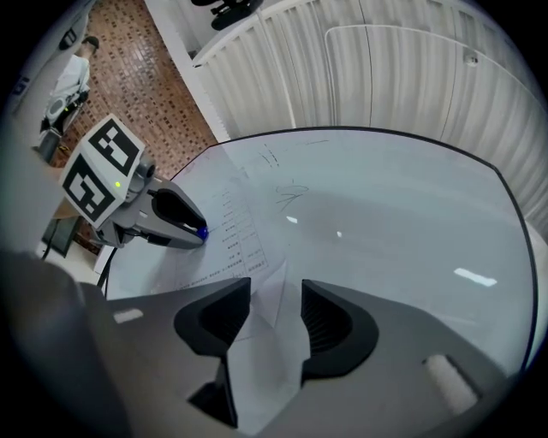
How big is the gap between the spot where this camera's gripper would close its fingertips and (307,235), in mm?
59

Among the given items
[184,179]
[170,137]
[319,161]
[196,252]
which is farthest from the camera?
[170,137]

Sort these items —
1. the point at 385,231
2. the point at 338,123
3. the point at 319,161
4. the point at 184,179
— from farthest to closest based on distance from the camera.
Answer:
the point at 338,123 → the point at 184,179 → the point at 319,161 → the point at 385,231

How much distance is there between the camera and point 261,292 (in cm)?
11.3

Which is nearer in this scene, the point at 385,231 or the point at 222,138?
the point at 385,231

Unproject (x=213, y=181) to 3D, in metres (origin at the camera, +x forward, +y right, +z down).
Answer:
(0.304, -0.156, -0.089)

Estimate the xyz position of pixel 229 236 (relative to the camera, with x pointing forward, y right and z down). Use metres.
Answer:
(0.171, -0.063, 0.027)

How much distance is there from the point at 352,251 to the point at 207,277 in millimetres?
166

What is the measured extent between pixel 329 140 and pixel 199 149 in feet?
6.014

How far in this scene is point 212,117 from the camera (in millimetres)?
1425

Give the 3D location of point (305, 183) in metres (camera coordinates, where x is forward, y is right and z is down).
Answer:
(0.181, 0.044, -0.048)

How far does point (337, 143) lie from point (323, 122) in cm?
116.1

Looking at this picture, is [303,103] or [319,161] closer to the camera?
[319,161]

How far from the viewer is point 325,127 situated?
0.277 meters

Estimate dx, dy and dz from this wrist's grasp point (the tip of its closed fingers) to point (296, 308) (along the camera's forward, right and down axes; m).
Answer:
(0.004, 0.028, 0.037)

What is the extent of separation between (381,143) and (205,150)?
773 millimetres

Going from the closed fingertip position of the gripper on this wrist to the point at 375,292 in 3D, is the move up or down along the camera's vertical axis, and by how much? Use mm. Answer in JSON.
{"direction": "down", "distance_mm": 20}

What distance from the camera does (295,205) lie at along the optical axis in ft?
0.534

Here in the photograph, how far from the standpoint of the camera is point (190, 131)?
130.7 cm

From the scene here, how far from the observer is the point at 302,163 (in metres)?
0.213

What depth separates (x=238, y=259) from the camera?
0.470 ft

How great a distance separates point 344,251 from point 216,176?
0.334m

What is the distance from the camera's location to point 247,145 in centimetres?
38.1

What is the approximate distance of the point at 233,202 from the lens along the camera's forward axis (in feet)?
0.713

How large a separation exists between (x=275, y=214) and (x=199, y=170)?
40.8 cm

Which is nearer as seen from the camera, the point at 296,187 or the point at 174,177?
the point at 296,187

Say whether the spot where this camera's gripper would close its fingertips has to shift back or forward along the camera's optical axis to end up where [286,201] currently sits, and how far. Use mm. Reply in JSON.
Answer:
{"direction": "forward", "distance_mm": 67}
